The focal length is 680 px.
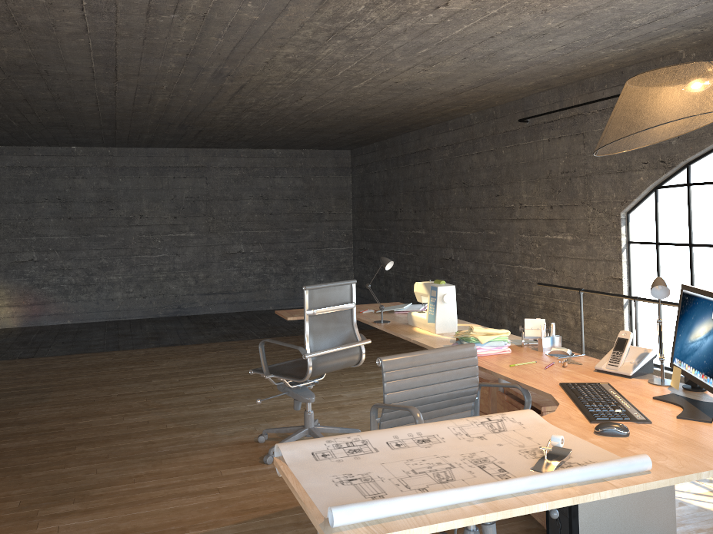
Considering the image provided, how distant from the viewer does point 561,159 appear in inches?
236

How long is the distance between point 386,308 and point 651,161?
89.1 inches

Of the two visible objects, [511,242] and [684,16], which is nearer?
[684,16]

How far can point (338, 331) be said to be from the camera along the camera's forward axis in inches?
162

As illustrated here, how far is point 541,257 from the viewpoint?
6393mm

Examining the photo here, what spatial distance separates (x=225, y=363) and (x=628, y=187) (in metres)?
4.00

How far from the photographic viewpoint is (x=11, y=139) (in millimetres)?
8850

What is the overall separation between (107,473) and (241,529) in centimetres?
113

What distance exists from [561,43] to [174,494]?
3570 millimetres

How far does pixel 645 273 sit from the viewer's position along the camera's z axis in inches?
1083

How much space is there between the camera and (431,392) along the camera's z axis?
9.09 ft

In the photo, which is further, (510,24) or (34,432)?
(34,432)

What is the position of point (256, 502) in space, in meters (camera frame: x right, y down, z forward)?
(-0.49, 1.16, 3.49)

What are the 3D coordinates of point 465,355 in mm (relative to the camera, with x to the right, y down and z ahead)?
(453, 364, 2866)

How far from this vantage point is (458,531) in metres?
3.13

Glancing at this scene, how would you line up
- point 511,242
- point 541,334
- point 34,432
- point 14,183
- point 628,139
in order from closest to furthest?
point 628,139 < point 541,334 < point 34,432 < point 511,242 < point 14,183

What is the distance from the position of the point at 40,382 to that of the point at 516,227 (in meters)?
4.64

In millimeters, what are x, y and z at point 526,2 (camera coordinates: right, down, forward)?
(902, -1399, 3474)

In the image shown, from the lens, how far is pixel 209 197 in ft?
34.9

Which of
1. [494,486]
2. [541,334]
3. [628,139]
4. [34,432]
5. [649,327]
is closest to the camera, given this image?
[494,486]

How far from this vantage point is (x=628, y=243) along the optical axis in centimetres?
536

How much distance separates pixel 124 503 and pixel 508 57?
12.1ft

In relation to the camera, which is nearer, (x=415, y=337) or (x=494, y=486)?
(x=494, y=486)
